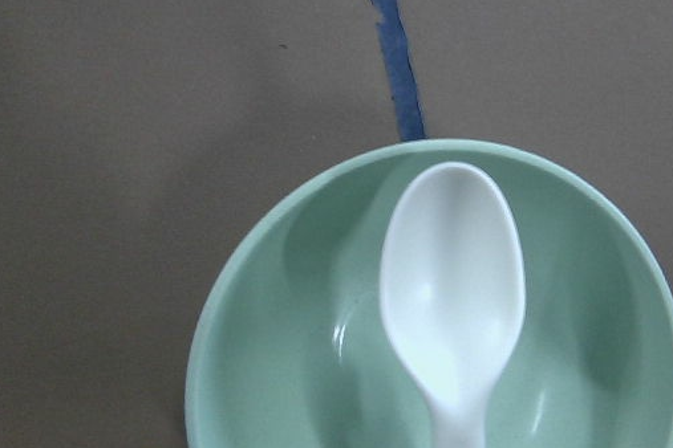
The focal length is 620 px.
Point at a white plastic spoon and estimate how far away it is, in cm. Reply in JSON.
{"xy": [450, 284], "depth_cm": 15.5}
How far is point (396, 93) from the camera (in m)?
0.216
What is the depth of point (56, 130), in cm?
19.8
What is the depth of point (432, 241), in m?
0.159
